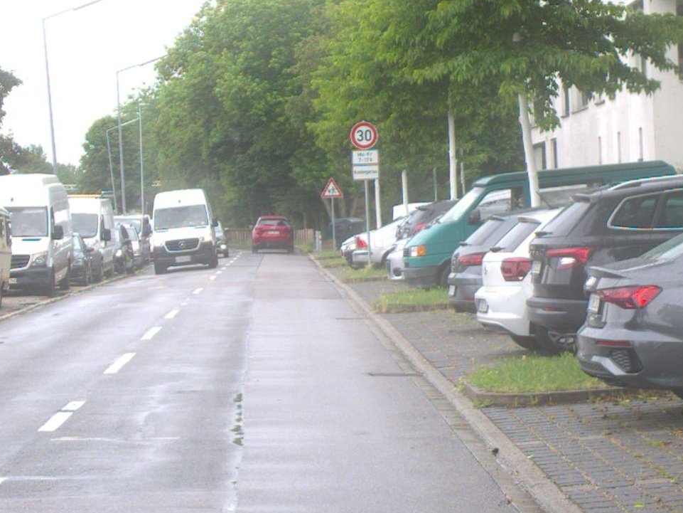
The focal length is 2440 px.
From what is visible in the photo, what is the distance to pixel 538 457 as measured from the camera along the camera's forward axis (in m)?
16.1

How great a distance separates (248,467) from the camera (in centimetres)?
1550

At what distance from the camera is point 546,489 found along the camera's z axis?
14136 mm

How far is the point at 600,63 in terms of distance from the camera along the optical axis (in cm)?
3665

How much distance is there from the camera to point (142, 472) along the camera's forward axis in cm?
1512

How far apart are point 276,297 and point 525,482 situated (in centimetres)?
3921

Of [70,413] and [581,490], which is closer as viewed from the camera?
[581,490]

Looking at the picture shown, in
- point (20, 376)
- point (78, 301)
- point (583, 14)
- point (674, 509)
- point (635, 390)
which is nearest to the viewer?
point (674, 509)

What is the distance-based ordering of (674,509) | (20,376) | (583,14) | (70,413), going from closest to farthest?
(674,509) → (70,413) → (20,376) → (583,14)

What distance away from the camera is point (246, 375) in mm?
24782

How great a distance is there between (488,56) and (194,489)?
24.5m

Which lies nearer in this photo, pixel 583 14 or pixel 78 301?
pixel 583 14

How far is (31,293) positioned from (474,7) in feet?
69.6

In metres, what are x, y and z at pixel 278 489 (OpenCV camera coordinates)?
(-0.37, 1.34, 14.16)

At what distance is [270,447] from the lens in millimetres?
17109

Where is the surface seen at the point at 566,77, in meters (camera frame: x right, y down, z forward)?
(3.25, -2.56, 35.31)

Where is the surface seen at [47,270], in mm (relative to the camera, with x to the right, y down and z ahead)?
(-6631, 319, 54838)

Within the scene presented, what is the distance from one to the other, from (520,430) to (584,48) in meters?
19.7

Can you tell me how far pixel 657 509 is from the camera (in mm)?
12831

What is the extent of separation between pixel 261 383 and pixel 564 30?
13553 millimetres

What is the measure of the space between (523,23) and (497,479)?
20.3m

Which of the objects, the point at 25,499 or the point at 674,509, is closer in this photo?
the point at 674,509

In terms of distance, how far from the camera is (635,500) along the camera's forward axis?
13307mm
